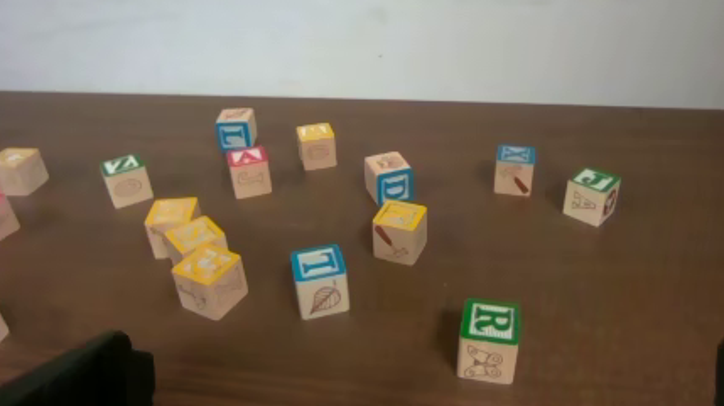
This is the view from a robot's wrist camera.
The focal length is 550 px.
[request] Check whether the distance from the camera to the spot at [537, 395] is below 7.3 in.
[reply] no
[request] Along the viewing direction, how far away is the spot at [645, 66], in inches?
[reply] 22.8 in
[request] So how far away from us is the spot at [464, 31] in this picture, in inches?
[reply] 22.9 in
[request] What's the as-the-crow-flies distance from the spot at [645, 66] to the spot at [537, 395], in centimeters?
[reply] 44.6 cm
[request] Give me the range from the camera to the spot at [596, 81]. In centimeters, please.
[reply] 59.6 cm
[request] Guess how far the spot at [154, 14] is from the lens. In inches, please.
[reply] 24.7 in
